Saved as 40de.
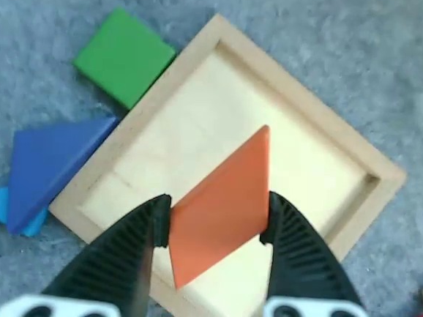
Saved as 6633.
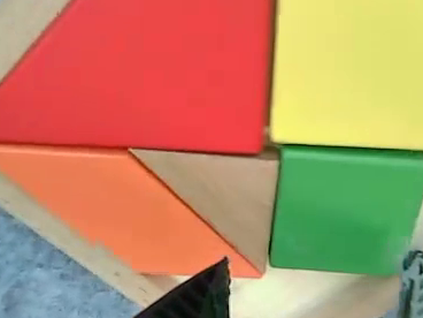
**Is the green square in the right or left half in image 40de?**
Left

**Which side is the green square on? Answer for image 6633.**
Right

